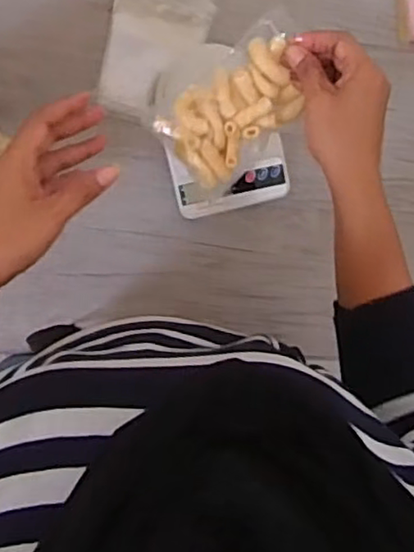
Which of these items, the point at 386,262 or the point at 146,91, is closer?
the point at 386,262

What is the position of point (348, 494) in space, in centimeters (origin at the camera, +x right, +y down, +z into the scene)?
(6.1, 9.4, 27.4)

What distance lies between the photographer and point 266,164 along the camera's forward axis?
0.71 meters

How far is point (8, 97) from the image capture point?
0.69m

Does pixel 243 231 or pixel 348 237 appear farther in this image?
pixel 243 231

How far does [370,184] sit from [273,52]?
137 mm

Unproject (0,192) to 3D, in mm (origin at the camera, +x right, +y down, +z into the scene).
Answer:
(-137, -56, 421)

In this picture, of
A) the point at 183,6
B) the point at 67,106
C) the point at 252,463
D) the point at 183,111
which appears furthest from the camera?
the point at 183,6

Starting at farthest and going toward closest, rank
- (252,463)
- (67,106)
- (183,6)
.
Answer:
(183,6) → (67,106) → (252,463)

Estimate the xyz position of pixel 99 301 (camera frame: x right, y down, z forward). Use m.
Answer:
(-0.122, 0.028, 0.720)

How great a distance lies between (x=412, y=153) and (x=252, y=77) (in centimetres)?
33.0

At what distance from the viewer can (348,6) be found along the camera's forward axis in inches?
29.20

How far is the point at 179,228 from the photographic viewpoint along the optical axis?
28.10 inches

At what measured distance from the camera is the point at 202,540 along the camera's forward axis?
253 mm

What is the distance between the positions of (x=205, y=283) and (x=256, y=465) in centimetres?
44.0

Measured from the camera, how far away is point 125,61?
0.70 meters

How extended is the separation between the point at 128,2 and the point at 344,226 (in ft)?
1.30

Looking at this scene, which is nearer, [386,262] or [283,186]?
[386,262]

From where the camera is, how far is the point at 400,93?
74.5 centimetres

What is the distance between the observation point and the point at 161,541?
0.25m

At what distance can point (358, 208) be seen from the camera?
0.47 meters

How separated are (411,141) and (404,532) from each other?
1.906ft

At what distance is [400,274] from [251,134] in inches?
6.39
